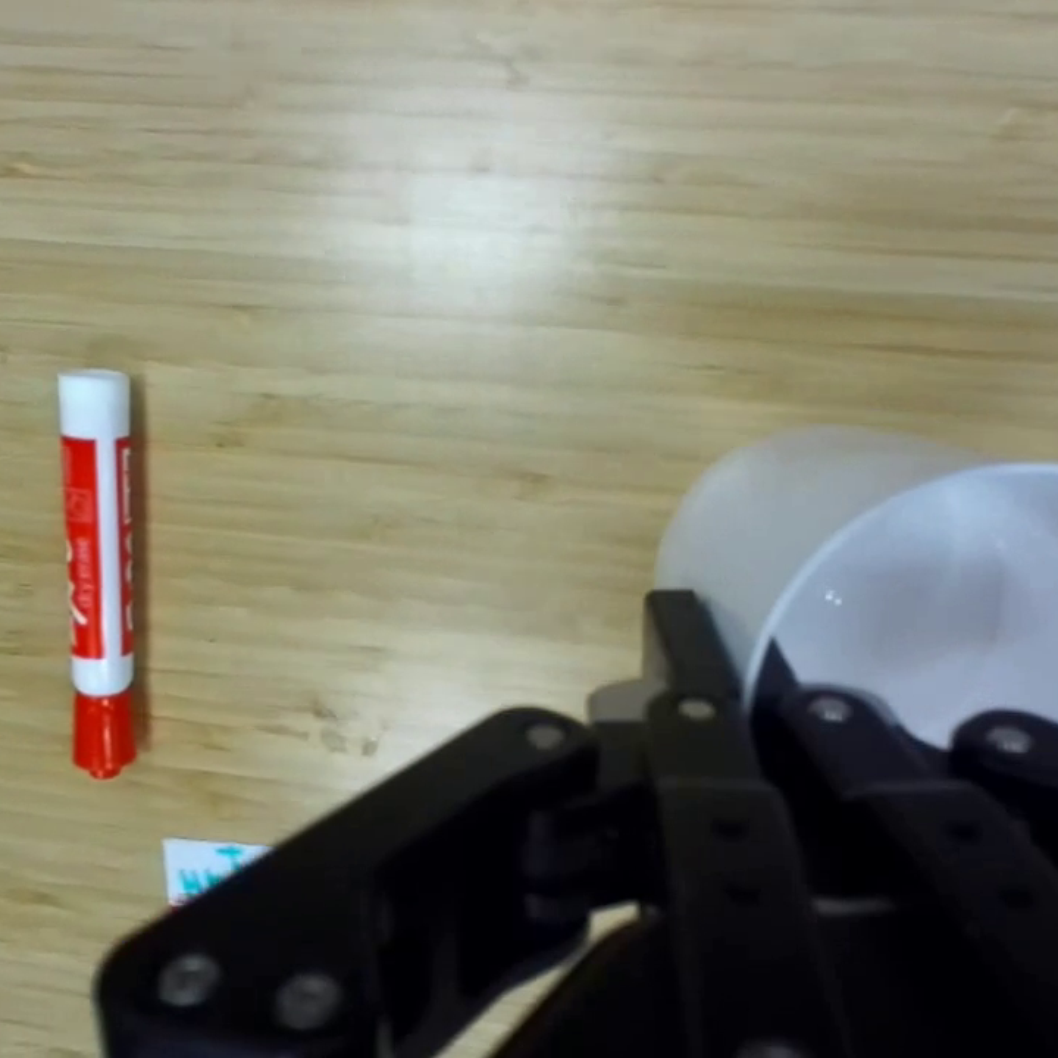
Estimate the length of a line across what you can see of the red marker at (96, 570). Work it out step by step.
True span ≈ 12.3 cm
Endpoints: (94, 370), (100, 777)
Span in pixels = √((100 - 94)² + (777 - 370)²) = 407 px
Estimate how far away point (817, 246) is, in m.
0.27
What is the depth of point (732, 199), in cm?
26.9
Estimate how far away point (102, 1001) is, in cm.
8.1
